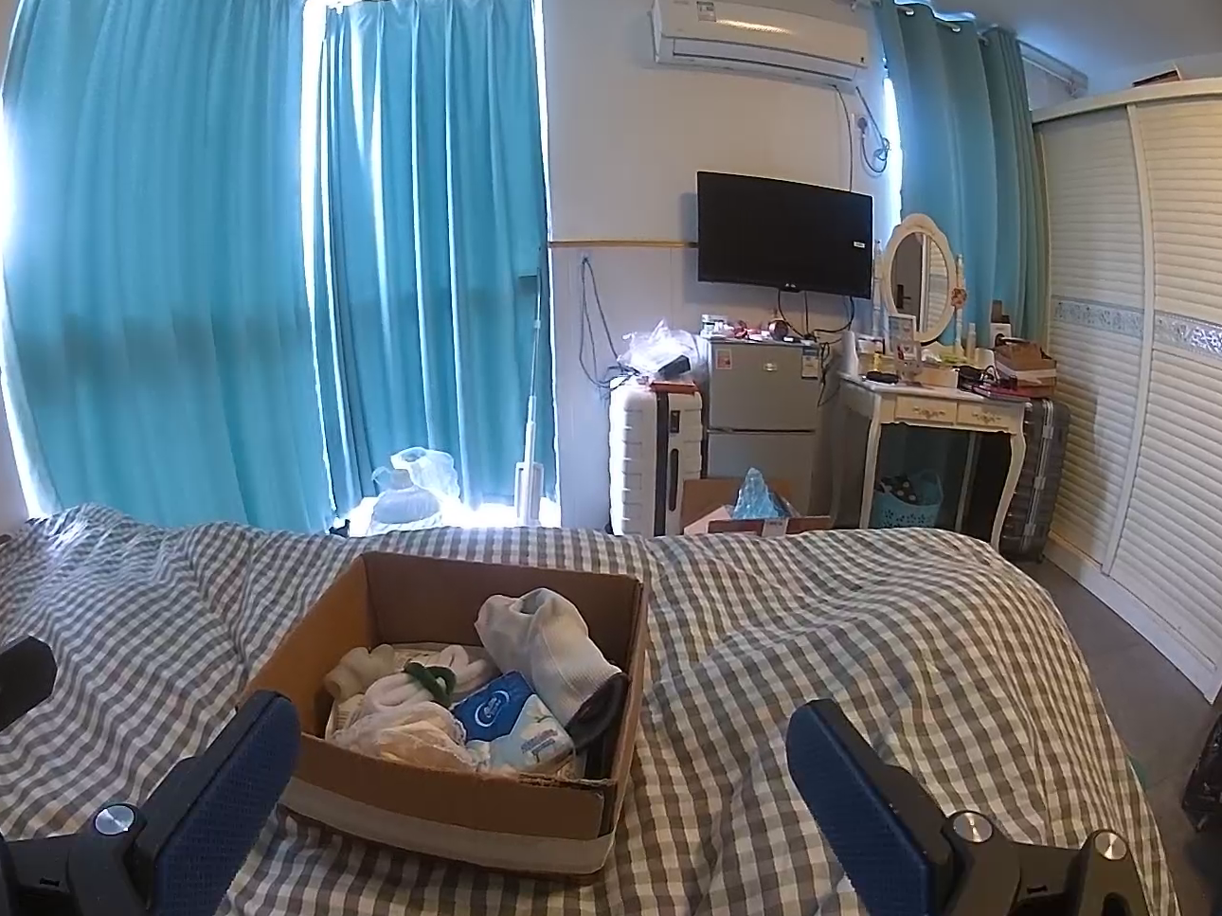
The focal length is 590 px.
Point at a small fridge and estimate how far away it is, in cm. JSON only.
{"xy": [757, 423], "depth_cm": 184.3}
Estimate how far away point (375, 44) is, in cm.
173.0
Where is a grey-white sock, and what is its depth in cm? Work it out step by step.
Location: (548, 640)
Endpoints: (518, 671), (578, 610)
Size in pixels = √((578 - 518)² + (671 - 610)²) = 86 px
Physical size ≈ 5.6 cm
Depth = focal length × physical size / size in pixels = 590 × 5.6 / 86 = 38.4 cm
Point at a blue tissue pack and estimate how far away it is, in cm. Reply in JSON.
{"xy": [501, 714], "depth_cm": 33.2}
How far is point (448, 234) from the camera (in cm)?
206.9
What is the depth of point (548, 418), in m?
2.314
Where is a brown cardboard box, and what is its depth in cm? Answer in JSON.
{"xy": [454, 807], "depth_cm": 27.3}
